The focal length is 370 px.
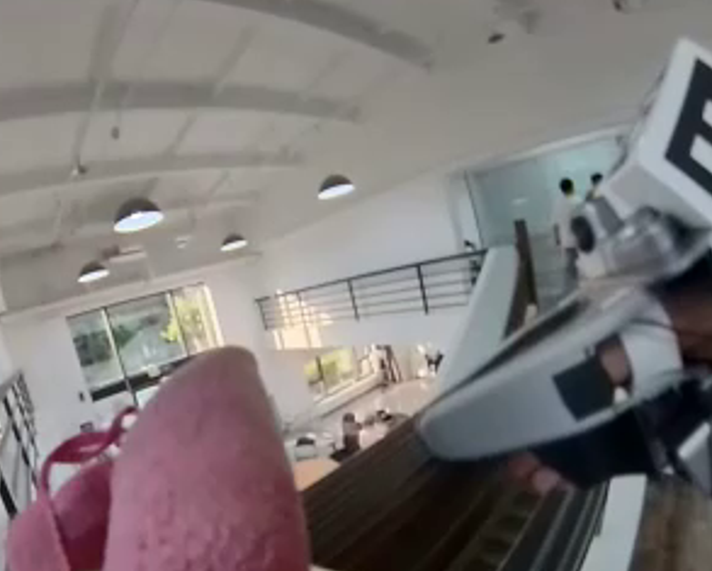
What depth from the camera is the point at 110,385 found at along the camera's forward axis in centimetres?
594.1

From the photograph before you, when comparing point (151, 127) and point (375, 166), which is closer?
point (151, 127)

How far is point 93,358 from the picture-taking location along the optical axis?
5801 millimetres

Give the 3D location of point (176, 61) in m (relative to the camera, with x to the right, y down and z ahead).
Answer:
(-1.606, -2.423, 3.360)

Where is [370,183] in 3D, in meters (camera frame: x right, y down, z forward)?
(0.278, -1.672, 6.425)

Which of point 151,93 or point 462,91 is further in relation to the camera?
point 462,91

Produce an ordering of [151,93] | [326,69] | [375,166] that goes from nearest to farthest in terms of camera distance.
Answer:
[151,93], [326,69], [375,166]

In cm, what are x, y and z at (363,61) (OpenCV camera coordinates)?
(27.2, -294.8, 491.8)

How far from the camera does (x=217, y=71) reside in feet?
12.70

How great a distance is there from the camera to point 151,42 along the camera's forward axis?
2.90 meters

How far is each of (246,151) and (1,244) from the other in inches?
173.86

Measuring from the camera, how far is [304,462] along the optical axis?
19.222ft

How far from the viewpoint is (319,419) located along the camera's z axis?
9.14 metres

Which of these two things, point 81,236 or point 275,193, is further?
point 275,193

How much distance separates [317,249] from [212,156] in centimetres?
283.5

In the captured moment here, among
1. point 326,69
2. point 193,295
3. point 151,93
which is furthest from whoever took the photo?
point 193,295

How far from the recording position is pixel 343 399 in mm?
9393

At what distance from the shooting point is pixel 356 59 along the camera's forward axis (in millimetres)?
4813

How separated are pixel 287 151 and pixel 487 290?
430.5 cm

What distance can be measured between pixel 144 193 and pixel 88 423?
455.4 centimetres

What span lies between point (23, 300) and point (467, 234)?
7.97 meters

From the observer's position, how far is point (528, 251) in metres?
5.23

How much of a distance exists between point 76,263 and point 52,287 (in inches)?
26.91
